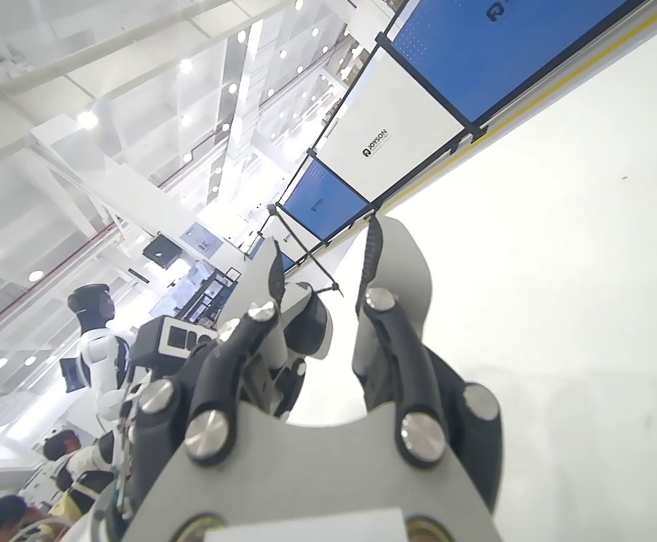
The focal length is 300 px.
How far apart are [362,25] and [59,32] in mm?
7439

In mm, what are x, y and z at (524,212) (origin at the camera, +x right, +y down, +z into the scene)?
(195, -60, 276)

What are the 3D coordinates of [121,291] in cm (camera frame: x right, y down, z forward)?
(-571.3, 51.2, 767.3)

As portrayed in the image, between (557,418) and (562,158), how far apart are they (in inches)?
9.99

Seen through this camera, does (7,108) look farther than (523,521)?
Yes

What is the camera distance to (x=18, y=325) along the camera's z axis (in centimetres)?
685.5

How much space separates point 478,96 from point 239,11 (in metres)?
7.17

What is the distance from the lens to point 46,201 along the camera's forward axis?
233.53 inches

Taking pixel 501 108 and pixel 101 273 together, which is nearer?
pixel 501 108

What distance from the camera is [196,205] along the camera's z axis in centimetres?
783.2

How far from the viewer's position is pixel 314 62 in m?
8.16

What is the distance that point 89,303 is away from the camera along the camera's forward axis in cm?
146.8

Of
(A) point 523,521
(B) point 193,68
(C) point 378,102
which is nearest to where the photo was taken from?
(A) point 523,521

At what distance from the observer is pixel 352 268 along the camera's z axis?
0.63 m

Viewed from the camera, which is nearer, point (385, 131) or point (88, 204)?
point (385, 131)

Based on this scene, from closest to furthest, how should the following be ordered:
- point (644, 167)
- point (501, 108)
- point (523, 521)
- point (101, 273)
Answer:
1. point (523, 521)
2. point (644, 167)
3. point (501, 108)
4. point (101, 273)

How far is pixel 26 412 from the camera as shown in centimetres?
682.5

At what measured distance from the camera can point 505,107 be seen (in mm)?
1972

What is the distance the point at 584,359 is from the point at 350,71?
10184mm

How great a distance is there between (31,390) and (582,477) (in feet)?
35.23

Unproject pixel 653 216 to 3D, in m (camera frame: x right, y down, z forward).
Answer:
(0.205, -0.036, 0.177)

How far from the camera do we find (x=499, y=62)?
1779mm

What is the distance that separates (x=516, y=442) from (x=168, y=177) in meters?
9.48
